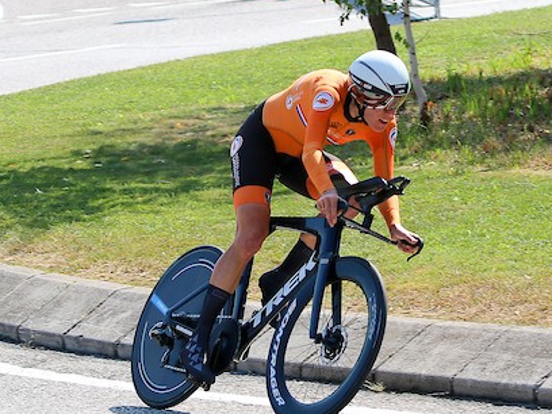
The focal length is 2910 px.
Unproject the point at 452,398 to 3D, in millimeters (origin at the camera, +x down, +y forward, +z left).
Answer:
(936, 14237, -863)

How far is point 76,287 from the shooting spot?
18.1 meters

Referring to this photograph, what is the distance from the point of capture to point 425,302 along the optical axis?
1661 cm

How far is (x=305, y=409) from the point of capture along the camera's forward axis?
1328 cm

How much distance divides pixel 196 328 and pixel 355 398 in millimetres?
855

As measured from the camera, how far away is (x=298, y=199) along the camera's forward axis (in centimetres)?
2234

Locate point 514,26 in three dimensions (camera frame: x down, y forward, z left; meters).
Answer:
(-2.31, 37.27, -3.05)

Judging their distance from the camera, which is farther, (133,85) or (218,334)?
(133,85)

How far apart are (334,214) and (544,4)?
111ft

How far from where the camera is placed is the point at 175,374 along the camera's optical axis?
47.9 ft

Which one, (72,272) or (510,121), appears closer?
(72,272)

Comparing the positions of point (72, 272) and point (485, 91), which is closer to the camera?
point (72, 272)

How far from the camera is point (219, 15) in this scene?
51.9 metres

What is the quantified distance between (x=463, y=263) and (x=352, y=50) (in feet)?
64.7

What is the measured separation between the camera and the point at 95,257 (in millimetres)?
19574

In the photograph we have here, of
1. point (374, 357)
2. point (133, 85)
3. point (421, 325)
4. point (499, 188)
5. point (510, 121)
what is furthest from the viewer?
point (133, 85)

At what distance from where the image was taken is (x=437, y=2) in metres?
46.3

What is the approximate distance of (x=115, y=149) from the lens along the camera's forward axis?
1083 inches

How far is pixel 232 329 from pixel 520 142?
11.0 meters

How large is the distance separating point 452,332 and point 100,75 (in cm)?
2331

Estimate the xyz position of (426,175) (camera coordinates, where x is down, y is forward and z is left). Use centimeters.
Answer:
(-26, 2355, -122)

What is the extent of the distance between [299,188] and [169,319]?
3.60 feet

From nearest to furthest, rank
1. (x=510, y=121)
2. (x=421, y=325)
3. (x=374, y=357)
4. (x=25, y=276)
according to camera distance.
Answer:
(x=374, y=357) → (x=421, y=325) → (x=25, y=276) → (x=510, y=121)
